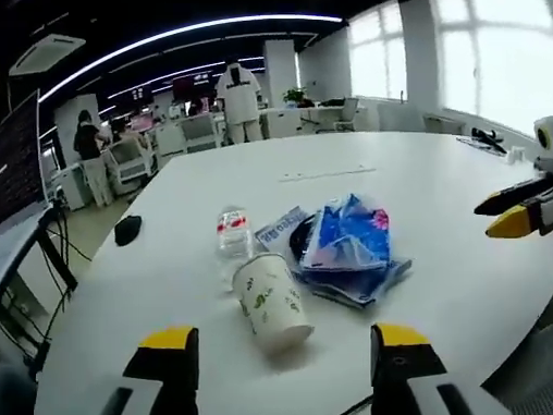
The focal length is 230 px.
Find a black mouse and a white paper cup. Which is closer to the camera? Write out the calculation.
Black mouse: at (127, 230), depth ≈ 41.0 cm
White paper cup: at (270, 301), depth ≈ 19.7 cm
Depths: 19.7 < 41.0
Closer: white paper cup
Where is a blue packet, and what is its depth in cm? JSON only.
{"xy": [347, 241], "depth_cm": 24.0}
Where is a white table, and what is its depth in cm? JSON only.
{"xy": [430, 165], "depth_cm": 66.0}
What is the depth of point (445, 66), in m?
1.76
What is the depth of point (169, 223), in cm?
45.6
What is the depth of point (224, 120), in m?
2.62
